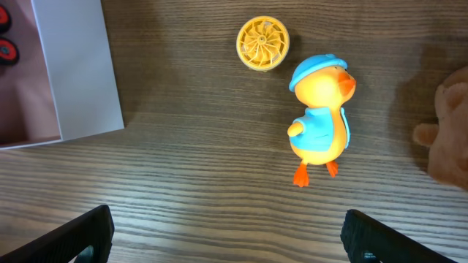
### Which side of the brown plush, left or right from the camera's view, is farther from the duck for a hand to reach in?
Right

### Suppose the duck leans over sideways onto the brown plush. Which side of the duck should be propped, right or left, camera's view?
Right

### With y measured upward from the image's bottom edge, is the y of the duck less than the y of the brown plush?
No

